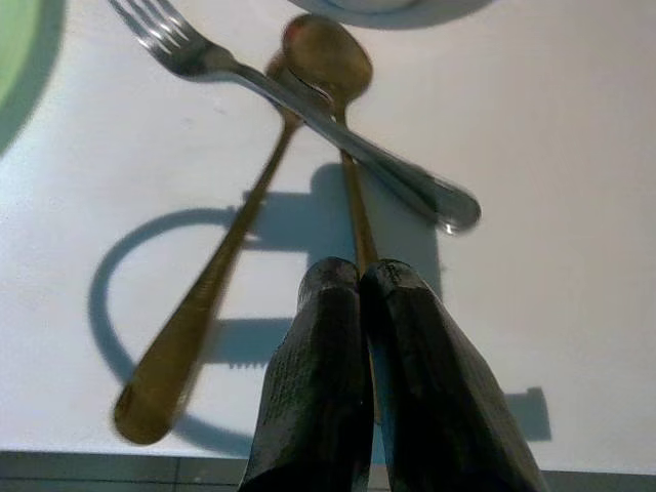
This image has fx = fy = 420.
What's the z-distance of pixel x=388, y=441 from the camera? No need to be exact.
Pixel x=388, y=441 sits 3 in from the camera.
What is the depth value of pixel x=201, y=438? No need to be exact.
Pixel x=201, y=438 sits 5 in from the camera.
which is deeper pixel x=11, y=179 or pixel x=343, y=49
In this photo, of pixel x=11, y=179 and pixel x=343, y=49, the more distant one is pixel x=343, y=49.
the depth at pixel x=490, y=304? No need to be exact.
The range from the camera to pixel x=490, y=304 is 6 in.
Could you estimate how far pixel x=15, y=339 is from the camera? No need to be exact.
The z-distance from the camera to pixel x=15, y=339 is 5 in.
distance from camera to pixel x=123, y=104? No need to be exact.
Pixel x=123, y=104 is at a depth of 7 in.
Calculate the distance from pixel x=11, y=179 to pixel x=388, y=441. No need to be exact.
Pixel x=11, y=179 and pixel x=388, y=441 sit about 6 in from each other.
